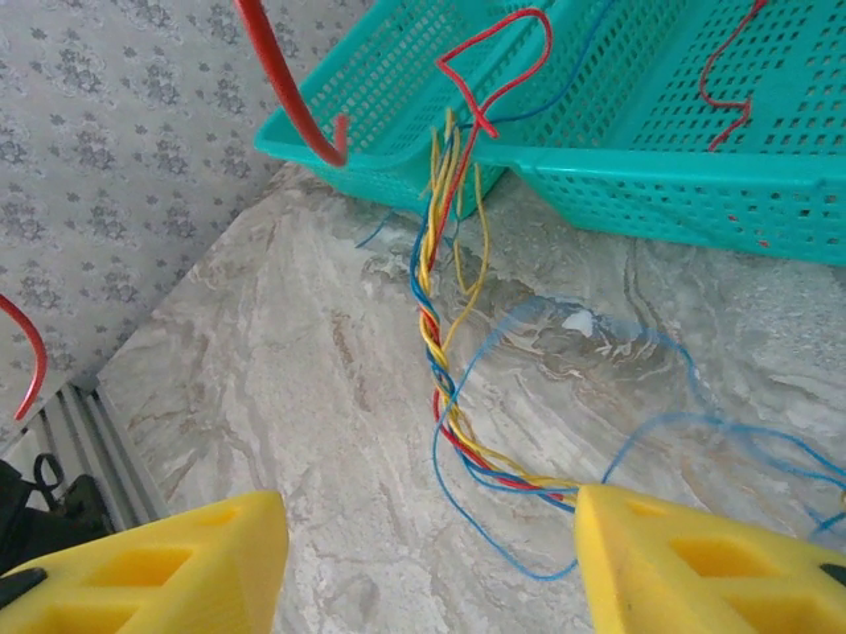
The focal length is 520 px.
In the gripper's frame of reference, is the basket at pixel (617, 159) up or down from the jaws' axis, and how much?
Up by 35 millimeters.
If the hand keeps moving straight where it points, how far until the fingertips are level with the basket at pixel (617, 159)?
189 millimeters.
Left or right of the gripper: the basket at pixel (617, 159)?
Right.
